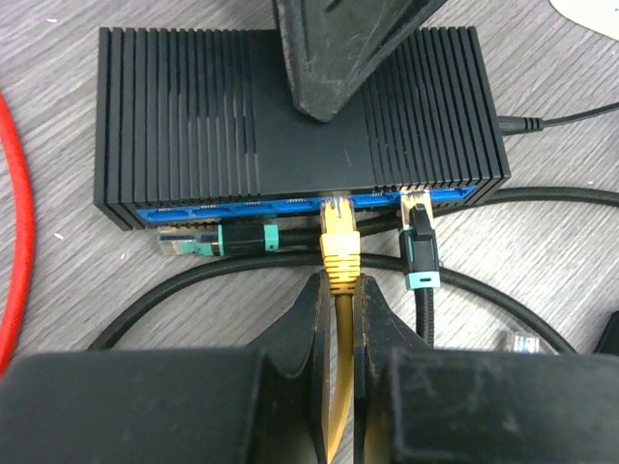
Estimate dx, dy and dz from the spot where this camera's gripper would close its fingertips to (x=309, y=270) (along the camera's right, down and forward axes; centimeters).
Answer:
(-1.0, -0.3, 2.2)

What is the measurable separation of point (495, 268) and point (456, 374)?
15.9 cm

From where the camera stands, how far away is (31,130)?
0.566 feet

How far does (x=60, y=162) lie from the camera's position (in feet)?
0.562

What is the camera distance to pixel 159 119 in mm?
142

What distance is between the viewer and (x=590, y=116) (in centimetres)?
18.7

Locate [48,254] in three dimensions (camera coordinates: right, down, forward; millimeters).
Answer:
(-98, 9, 166)

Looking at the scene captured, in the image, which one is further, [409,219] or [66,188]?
[66,188]

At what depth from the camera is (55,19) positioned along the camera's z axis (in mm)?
179

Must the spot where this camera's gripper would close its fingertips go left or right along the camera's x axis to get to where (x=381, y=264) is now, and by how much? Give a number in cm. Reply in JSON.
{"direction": "right", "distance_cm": 1.9}

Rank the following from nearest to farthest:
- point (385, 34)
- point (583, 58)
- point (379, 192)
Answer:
point (385, 34) → point (379, 192) → point (583, 58)

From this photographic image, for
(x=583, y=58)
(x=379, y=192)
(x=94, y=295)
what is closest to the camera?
(x=379, y=192)

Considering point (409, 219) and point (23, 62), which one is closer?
point (409, 219)

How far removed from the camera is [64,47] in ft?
0.583

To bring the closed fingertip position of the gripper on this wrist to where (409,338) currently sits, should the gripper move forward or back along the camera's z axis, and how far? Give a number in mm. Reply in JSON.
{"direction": "back", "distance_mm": 62}

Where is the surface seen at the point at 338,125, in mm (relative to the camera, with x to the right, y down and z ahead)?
(10, -37, 144)

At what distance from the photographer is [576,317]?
0.174 meters

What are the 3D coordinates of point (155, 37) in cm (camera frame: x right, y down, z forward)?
(-5.3, -6.8, 15.0)

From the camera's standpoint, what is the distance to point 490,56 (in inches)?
7.43

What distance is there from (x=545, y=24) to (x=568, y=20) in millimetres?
13

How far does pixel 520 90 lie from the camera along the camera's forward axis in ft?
0.614

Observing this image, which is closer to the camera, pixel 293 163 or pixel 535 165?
pixel 293 163

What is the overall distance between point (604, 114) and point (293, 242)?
0.162 meters

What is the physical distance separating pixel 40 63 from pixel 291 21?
0.119 m

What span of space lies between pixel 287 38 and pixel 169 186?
0.058 metres

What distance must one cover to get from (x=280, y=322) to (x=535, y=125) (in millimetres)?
153

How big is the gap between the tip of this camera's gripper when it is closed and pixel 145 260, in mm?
76
